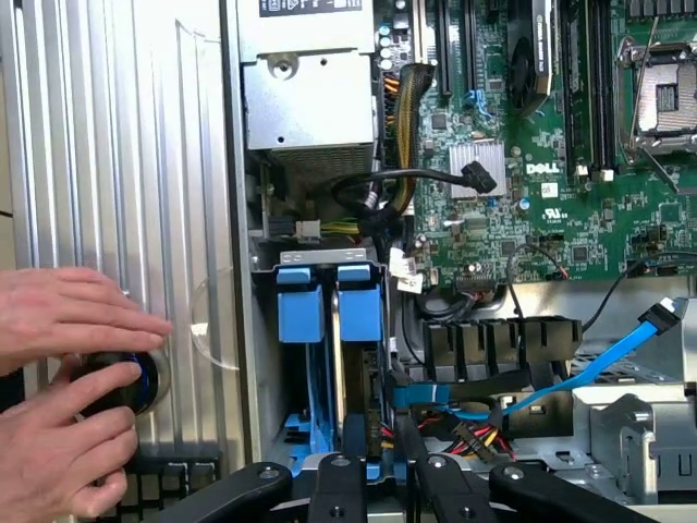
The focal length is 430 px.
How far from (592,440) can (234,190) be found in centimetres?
27.0

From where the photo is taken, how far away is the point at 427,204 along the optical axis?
0.36 metres

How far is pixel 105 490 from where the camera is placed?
29.2 cm

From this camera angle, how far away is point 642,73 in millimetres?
335

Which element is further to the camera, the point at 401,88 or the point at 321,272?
the point at 401,88

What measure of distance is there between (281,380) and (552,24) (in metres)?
0.29

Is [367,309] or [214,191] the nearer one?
[367,309]

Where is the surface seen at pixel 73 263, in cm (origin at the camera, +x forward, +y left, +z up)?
(39.4, 25.4, 0.3)

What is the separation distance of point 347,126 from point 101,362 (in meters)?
0.28

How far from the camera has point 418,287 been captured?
0.997 ft

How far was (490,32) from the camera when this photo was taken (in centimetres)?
35.3

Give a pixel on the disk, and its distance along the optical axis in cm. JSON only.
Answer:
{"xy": [346, 366], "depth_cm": 23.0}

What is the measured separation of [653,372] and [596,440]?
7.2 centimetres

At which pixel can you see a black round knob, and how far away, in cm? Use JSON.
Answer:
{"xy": [135, 397], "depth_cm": 34.9}

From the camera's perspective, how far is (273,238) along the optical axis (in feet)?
0.81

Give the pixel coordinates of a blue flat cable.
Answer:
(611, 352)

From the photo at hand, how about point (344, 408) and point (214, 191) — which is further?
point (214, 191)

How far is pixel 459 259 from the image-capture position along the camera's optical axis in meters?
0.36

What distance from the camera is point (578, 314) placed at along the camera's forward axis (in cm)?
37.1

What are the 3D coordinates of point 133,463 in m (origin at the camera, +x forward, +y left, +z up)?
(0.380, 0.192, -0.176)
